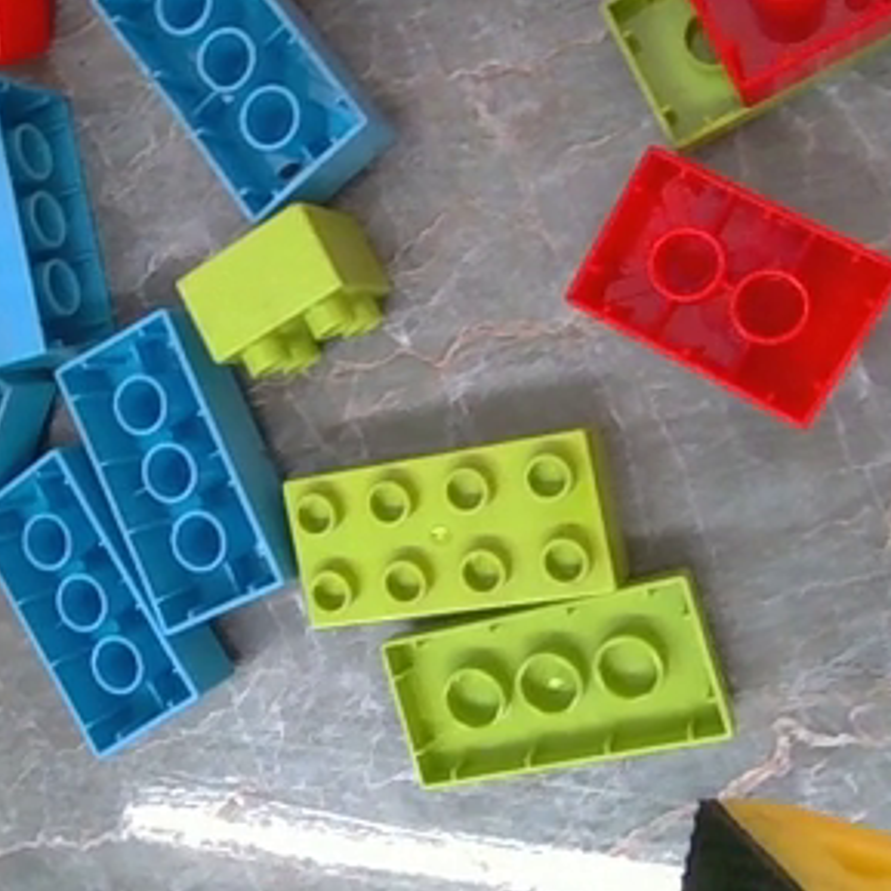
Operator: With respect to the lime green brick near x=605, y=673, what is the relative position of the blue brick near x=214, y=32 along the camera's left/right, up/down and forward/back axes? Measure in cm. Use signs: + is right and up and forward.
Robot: [-7.7, 13.0, 1.6]
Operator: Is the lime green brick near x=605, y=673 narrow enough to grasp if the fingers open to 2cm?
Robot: No
